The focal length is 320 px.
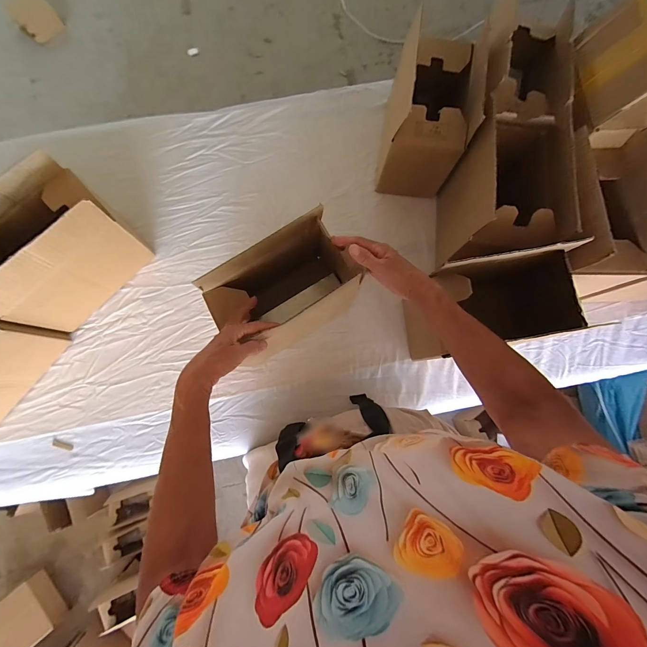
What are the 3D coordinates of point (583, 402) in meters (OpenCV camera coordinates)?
(0.891, 0.269, 1.130)

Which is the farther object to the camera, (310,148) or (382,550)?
(310,148)

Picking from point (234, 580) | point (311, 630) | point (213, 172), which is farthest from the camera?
point (213, 172)

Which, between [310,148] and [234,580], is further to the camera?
[310,148]

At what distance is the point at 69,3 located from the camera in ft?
5.387

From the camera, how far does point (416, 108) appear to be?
21.68 inches

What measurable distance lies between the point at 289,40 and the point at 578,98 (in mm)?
1702

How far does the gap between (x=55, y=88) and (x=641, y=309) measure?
2495 mm

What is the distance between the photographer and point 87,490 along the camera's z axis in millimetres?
1000

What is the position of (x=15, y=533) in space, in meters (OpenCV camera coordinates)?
(-1.134, 0.769, 1.142)

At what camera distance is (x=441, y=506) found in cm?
20.8

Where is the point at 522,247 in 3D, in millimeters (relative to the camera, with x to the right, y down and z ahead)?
(322, -124, 524)

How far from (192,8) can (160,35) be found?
231 millimetres

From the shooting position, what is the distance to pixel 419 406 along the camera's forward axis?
0.652 meters

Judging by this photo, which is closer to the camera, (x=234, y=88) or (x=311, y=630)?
(x=311, y=630)

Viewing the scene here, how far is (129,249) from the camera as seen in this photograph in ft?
1.925

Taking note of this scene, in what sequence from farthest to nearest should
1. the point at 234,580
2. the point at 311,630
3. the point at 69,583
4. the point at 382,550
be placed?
the point at 69,583 → the point at 234,580 → the point at 382,550 → the point at 311,630

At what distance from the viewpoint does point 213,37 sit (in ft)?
5.158

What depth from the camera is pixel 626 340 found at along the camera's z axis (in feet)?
2.291

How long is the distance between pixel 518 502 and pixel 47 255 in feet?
2.106

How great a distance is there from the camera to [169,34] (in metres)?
1.595

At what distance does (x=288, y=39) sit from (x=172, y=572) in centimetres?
220.4

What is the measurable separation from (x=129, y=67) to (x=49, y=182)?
1.611m
